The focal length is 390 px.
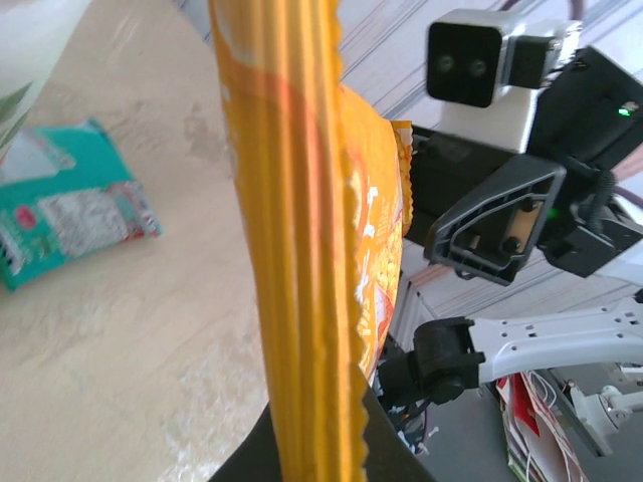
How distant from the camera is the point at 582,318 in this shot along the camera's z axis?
1.436ft

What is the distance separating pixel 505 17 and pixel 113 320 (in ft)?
1.13

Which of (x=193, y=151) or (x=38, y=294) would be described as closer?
(x=38, y=294)

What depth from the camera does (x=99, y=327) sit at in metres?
0.31

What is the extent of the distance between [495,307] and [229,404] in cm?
60.9

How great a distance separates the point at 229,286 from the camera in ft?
1.45

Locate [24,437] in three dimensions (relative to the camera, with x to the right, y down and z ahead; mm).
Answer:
(-186, 126, 246)

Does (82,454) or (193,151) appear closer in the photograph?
(82,454)

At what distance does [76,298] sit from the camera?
0.31 metres

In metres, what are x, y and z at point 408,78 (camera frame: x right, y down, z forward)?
(0.158, -0.277, 0.675)

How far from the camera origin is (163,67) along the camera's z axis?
56.1cm

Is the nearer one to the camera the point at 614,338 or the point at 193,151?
the point at 614,338

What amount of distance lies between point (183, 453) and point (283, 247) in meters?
0.33

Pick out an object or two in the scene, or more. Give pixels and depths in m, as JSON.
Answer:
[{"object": "teal packet", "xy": [70, 206], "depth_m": 0.310}]

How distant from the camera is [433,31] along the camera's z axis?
201 millimetres

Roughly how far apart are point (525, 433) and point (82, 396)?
0.76 m

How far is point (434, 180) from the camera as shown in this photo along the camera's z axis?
0.719ft

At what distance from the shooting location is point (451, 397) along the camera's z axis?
46.6cm
